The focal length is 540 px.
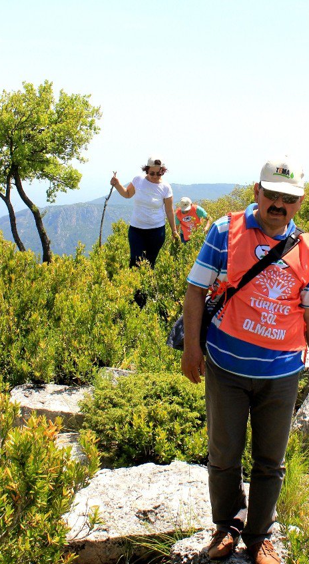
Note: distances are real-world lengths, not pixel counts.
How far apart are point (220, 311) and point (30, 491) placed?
108 centimetres

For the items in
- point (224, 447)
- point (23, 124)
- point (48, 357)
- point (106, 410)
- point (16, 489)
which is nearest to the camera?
point (16, 489)

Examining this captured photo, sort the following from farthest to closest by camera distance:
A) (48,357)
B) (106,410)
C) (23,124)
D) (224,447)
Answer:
(23,124)
(48,357)
(106,410)
(224,447)

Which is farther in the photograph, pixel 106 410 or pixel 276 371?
pixel 106 410

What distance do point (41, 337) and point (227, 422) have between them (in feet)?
10.1

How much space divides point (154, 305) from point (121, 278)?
0.53 meters

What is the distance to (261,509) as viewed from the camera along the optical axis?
2524mm

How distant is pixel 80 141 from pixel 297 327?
3854 cm

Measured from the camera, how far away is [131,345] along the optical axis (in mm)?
5685

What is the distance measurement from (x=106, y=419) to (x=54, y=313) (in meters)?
2.34

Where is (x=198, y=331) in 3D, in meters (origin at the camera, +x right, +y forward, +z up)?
(0.20, 2.47, -0.23)

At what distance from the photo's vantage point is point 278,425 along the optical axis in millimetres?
2462

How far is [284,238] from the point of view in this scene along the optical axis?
7.96 feet

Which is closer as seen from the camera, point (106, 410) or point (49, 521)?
point (49, 521)

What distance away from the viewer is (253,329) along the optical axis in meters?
2.35

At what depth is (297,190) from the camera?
90.7 inches

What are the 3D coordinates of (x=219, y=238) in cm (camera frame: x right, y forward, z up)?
(29, 242, 20)

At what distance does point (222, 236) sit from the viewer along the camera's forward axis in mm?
2417

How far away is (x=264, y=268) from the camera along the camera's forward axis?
7.69 ft

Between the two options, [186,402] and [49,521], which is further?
[186,402]

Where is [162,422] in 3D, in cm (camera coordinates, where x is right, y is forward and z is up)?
(6, 370, -96)

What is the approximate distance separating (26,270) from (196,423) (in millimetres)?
3566

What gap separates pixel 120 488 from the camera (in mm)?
3190
